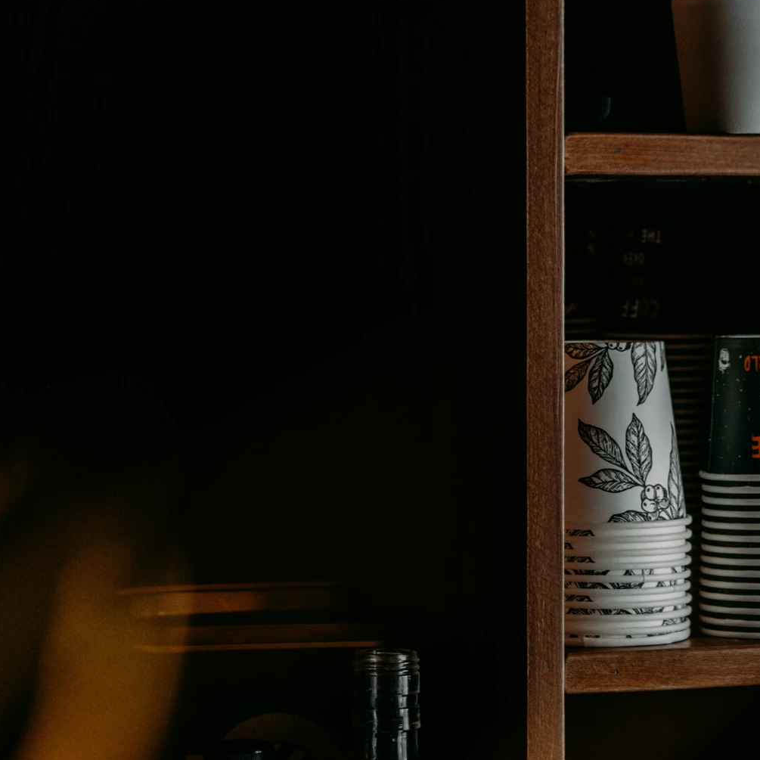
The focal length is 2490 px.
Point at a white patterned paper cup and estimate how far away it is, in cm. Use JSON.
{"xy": [621, 435], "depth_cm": 125.6}
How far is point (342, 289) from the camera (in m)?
1.44
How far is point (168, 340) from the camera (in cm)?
141.6
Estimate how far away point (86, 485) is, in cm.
140.8
